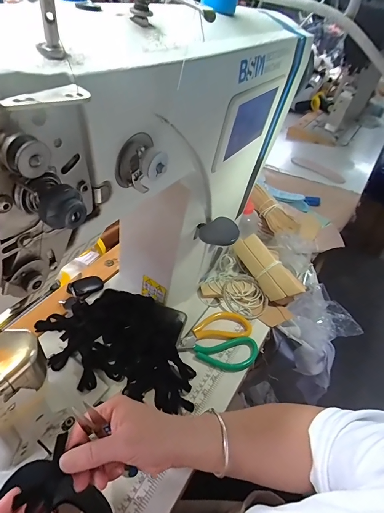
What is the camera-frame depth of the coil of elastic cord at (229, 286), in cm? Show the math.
Edges: (208, 273), (263, 311)
Real size across the view ~ 13.0 cm
Size in the image = sqrt((263 - 208)**2 + (311 - 273)**2) = 67 px
Focal length ~ 310 px
Depth = focal length * real size / size in the image = 310 * 13.0 / 67 = 60.1 cm
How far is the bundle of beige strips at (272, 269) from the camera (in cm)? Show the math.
Edges: (238, 239), (292, 297)
Real size across the view ~ 15.1 cm
Size in the image = sqrt((292 - 238)**2 + (297 - 239)**2) = 79 px
Depth = focal length * real size / size in the image = 310 * 15.1 / 79 = 59.3 cm
